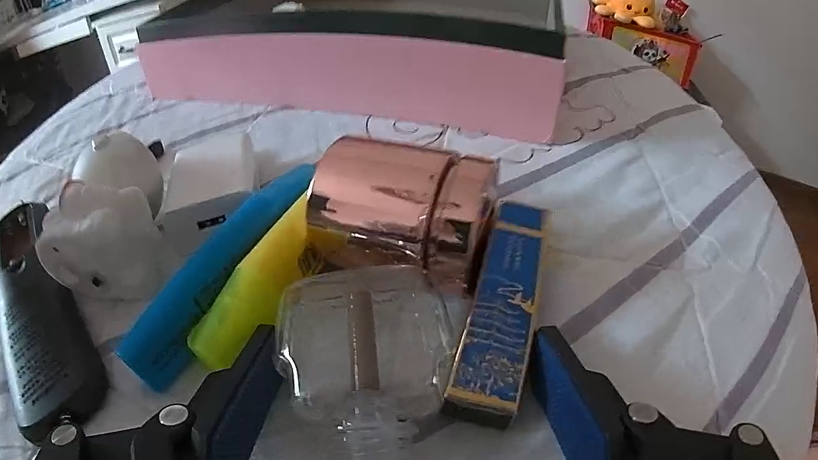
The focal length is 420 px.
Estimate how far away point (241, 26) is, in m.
0.203
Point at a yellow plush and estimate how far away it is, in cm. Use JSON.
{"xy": [627, 0], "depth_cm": 88.1}
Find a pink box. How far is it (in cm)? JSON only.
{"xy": [353, 76], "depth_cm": 20.6}
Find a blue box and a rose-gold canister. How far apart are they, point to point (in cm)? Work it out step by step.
Blue box: pixel (500, 318), depth ~ 10.5 cm
Rose-gold canister: pixel (406, 217), depth ~ 11.0 cm
Offset in the image plane ~ 3.6 cm
Depth offset = 11.0 - 10.5 = 0.5 cm
Straight-line distance = sqrt(offset in the image plane**2 + depth offset**2) = sqrt(3.6**2 + 0.5**2) = 3.6 cm
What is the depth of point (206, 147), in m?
0.171
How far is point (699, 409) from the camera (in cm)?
9.5
